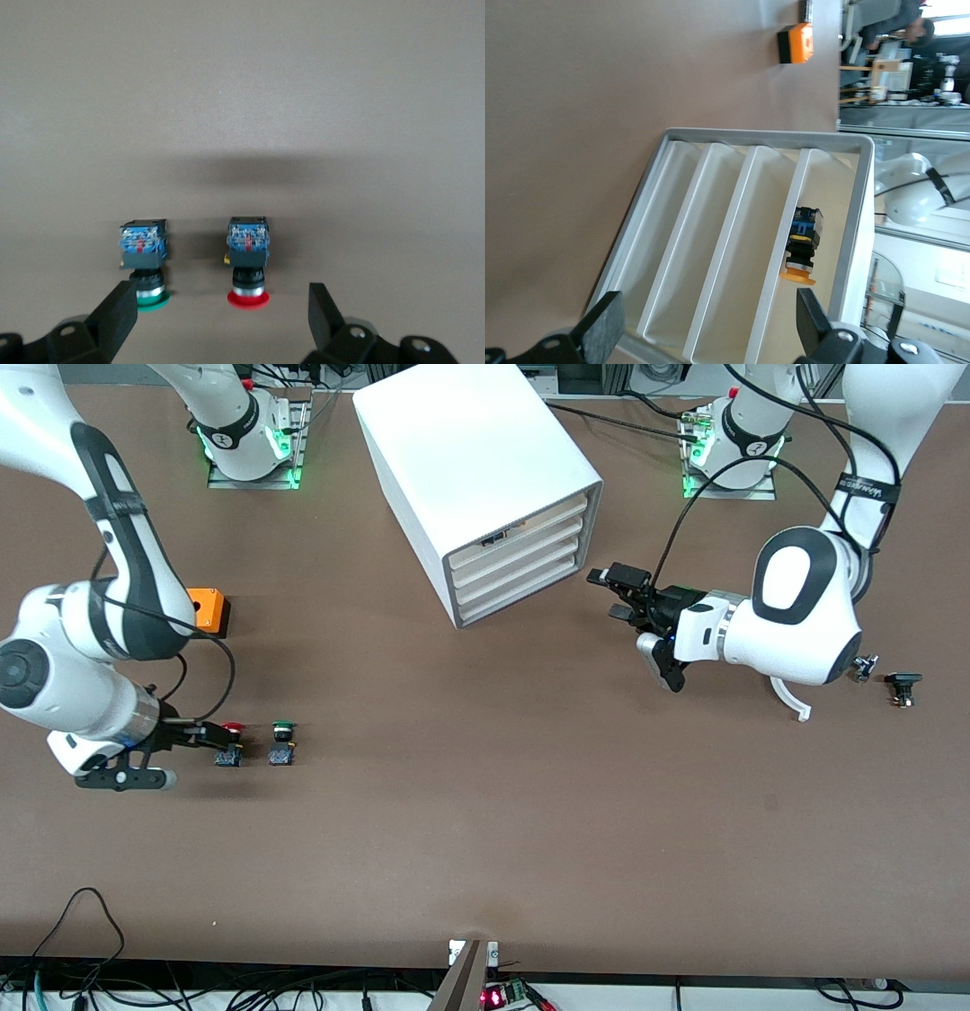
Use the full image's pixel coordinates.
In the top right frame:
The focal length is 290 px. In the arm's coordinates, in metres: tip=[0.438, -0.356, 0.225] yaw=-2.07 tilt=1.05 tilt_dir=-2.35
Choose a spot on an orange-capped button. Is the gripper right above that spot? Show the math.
Orange-capped button: at (801, 246)
Spot straight below the gripper: (508, 213)
Offset right in the picture ≈ 0.163 m
Offset up in the picture ≈ -0.052 m
Picture right, in the arm's axes = (cos(yaw), sin(yaw)) = (cos(-2.07), sin(-2.07)) = (-0.479, -0.878)
Picture up, in the arm's axes = (-sin(yaw), cos(yaw)) = (0.878, -0.479)
Move = offset right × picture right + offset up × picture up = 0.163 × (-0.479, -0.878) + (-0.052) × (0.878, -0.479) = (-0.124, -0.118) m
New position = tip + move = (0.438, -0.356) + (-0.124, -0.118) = (0.314, -0.474) m
Length of the move = √((-0.124)² + (-0.118)²) = 0.171 m
Lined up (within 0.02 m)? 0.171 ≥ 0.02, so no
